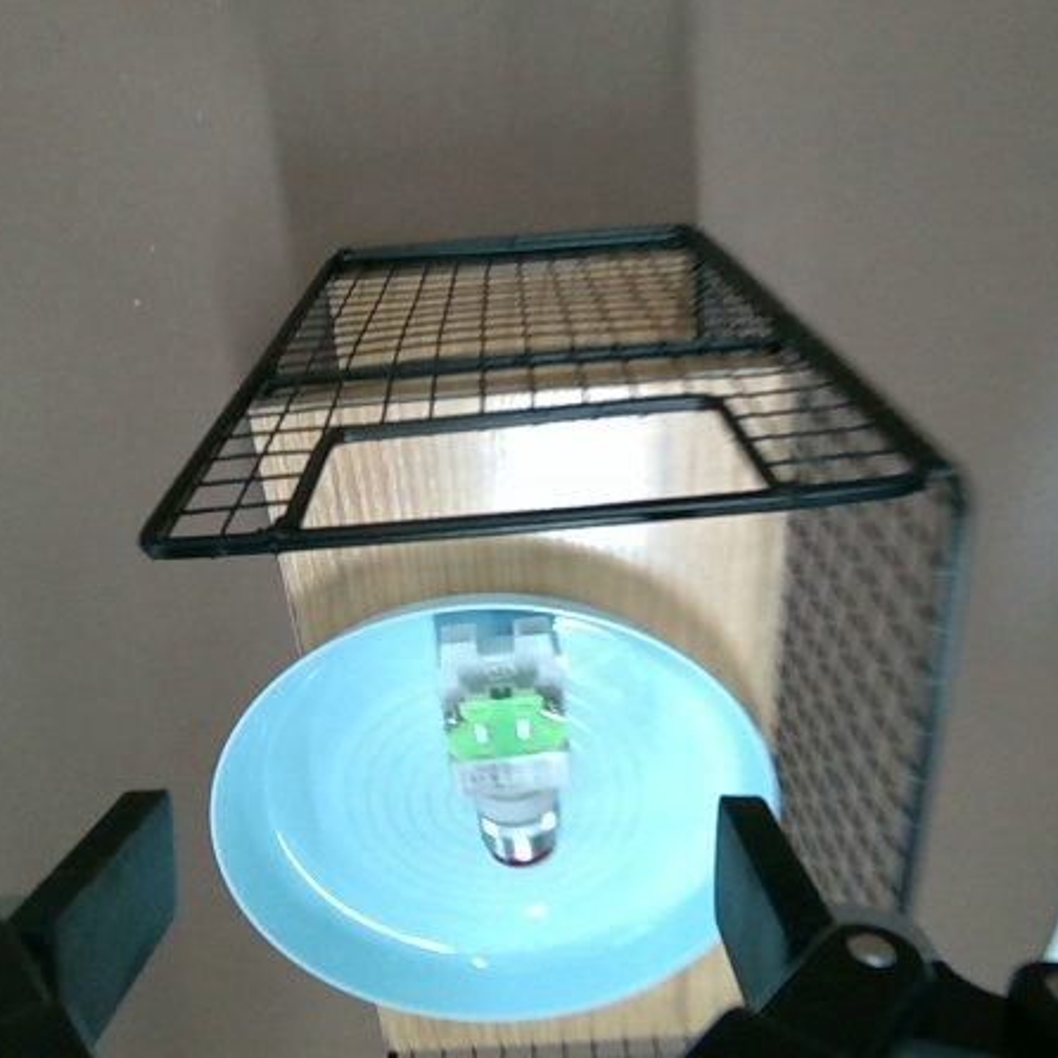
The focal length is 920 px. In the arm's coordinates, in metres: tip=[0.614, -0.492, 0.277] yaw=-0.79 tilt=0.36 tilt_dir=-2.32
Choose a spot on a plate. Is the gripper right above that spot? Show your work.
Plate: at (349, 855)
Going straight down, the gripper lands at: (459, 533)
Gap right in the picture ≈ -0.045 m
Gap up in the picture ≈ -0.129 m
Picture right, in the arm's axes = (cos(yaw), sin(yaw)) = (cos(-0.79), sin(-0.79)) = (0.704, -0.710)
Picture up, in the arm's axes = (-sin(yaw), cos(yaw)) = (0.710, 0.704)
Move = gap right × picture right + gap up × picture up = -0.045 × (0.704, -0.710) + (-0.129) × (0.710, 0.704) = (-0.123, -0.059) m
New position = tip + move = (0.614, -0.492) + (-0.123, -0.059) = (0.491, -0.551) m
Length of the move = √((-0.123)² + (-0.059)²) = 0.136 m
Lined up (within 0.02 m)? 0.136 ≥ 0.02, so no
